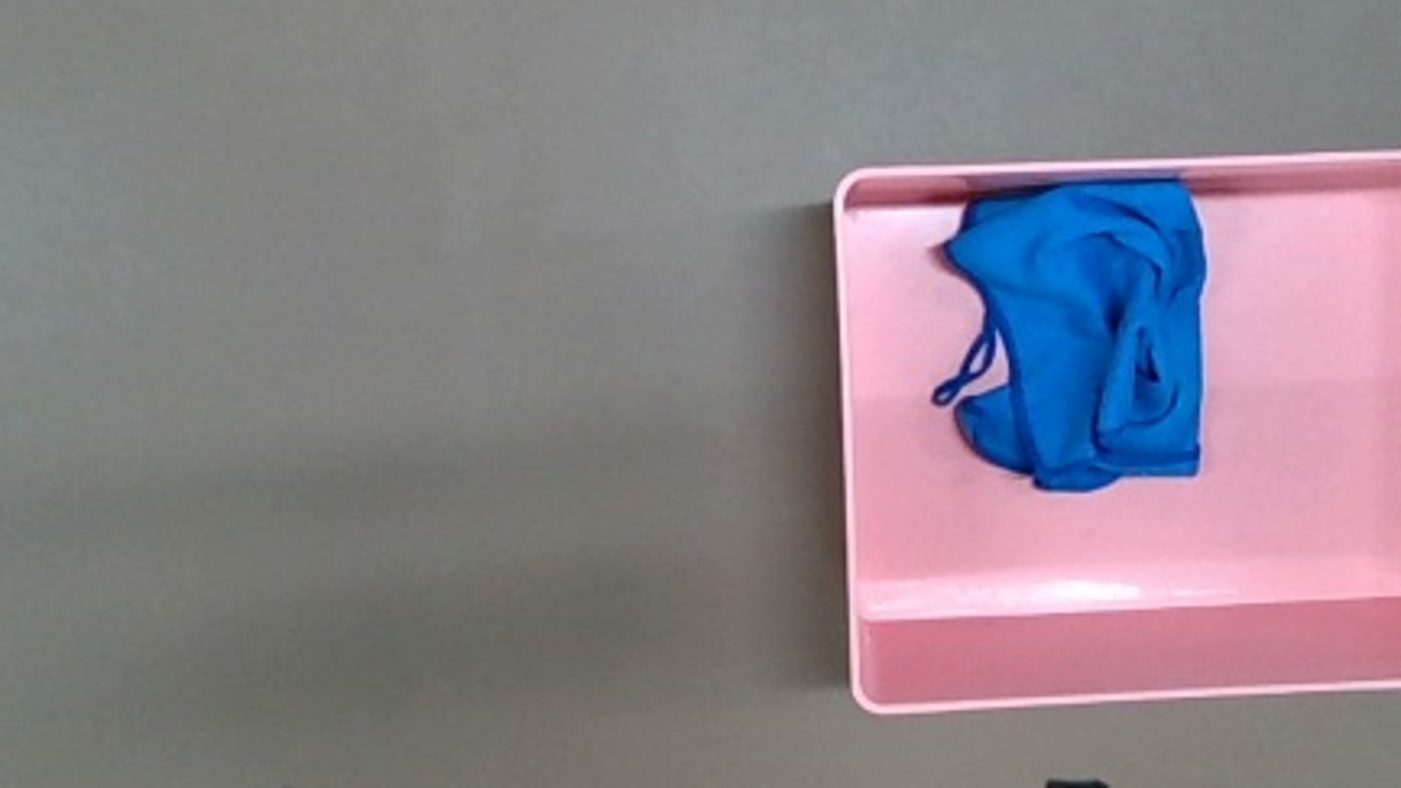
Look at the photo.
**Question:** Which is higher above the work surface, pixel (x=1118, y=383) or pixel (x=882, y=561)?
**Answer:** pixel (x=1118, y=383)

